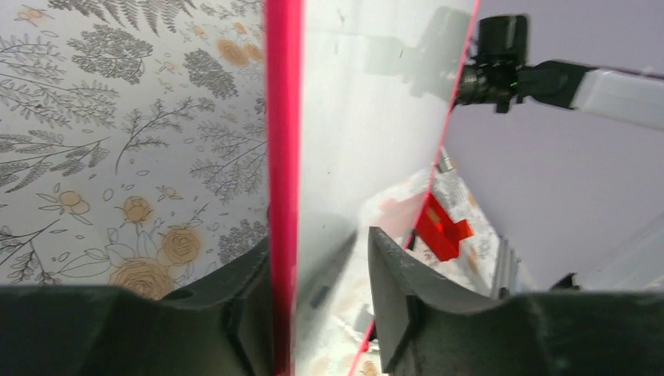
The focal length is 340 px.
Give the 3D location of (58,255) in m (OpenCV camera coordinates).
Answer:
(-0.159, 0.037, 0.192)

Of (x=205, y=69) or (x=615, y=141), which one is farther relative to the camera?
(x=615, y=141)

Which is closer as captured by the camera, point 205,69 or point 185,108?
point 185,108

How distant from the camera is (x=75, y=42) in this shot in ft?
0.85

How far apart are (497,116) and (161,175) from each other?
0.72m

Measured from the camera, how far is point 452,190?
0.72 meters

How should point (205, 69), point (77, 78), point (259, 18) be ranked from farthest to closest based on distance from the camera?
point (259, 18), point (205, 69), point (77, 78)

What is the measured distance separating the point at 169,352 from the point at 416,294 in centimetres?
4.9

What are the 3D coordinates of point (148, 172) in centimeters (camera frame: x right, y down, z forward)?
(-14.0, -1.4, 25.3)

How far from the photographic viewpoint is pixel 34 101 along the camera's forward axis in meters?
0.22

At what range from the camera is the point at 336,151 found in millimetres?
105

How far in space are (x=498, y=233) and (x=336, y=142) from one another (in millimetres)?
859

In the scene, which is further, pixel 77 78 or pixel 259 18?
pixel 259 18

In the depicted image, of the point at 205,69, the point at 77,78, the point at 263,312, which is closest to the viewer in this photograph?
the point at 263,312

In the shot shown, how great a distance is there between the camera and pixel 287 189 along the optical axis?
0.08 metres

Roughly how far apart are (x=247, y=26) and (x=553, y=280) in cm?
88.4

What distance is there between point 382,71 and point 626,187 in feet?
2.71

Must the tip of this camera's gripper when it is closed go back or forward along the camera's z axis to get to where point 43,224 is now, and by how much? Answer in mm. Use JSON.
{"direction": "forward", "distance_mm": 44}

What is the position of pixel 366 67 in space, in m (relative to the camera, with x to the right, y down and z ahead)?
(0.010, -0.040, 0.108)

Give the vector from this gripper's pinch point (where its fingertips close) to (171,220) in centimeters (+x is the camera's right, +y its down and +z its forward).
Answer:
(-11.8, 0.3, 10.0)

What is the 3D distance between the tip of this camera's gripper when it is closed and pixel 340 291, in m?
0.03

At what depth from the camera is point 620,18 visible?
0.61 meters

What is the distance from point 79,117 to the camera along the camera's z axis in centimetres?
23.6

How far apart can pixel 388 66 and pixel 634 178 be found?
0.81 metres

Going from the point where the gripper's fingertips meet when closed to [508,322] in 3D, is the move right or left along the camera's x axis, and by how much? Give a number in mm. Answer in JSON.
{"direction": "right", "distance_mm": 20}

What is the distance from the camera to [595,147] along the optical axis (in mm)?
695

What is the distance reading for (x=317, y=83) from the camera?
8.2 centimetres
